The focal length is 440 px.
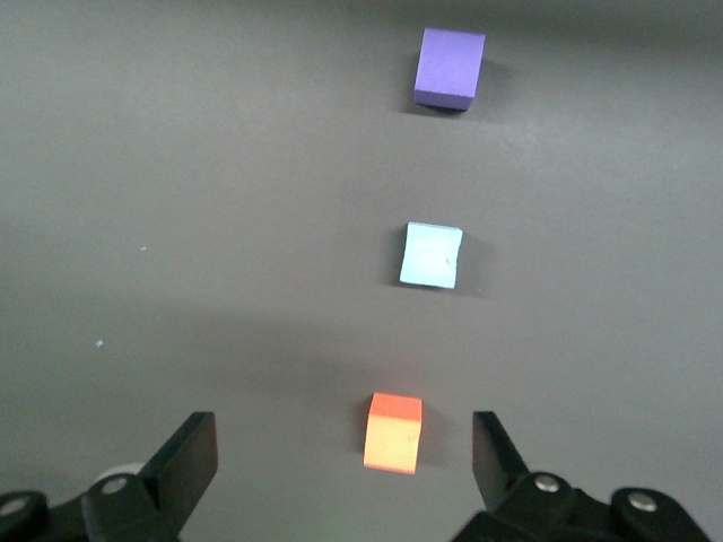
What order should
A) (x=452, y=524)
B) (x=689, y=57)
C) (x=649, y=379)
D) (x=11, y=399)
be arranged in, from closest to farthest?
(x=689, y=57)
(x=649, y=379)
(x=452, y=524)
(x=11, y=399)

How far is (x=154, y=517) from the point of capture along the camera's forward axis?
0.286 feet

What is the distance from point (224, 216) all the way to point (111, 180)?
0.156 meters

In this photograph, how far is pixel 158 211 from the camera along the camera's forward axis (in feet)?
1.801

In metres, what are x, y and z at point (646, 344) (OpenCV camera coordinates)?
(0.326, 0.084, 0.500)

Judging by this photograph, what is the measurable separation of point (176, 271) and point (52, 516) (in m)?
0.489

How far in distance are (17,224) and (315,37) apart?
18.14 inches

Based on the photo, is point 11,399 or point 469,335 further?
point 11,399

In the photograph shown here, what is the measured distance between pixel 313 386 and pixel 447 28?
45.0 centimetres

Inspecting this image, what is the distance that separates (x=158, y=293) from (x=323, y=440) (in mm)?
287

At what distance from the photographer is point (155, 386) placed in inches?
22.96

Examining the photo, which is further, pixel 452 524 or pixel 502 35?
pixel 452 524

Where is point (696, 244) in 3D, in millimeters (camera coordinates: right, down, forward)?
(368, -31, 480)

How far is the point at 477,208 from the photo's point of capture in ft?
1.650

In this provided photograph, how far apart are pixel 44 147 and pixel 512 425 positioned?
0.686 meters

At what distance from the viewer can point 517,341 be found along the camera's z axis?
1.699 ft

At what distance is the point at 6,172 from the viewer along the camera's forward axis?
0.567 metres

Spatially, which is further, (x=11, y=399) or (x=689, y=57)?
(x=11, y=399)

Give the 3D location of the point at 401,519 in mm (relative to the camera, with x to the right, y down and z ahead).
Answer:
(49, 323, 567)

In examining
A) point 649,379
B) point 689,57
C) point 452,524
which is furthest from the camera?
point 452,524

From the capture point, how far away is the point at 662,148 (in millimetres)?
471

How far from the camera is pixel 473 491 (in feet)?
1.805

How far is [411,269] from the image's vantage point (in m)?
0.476
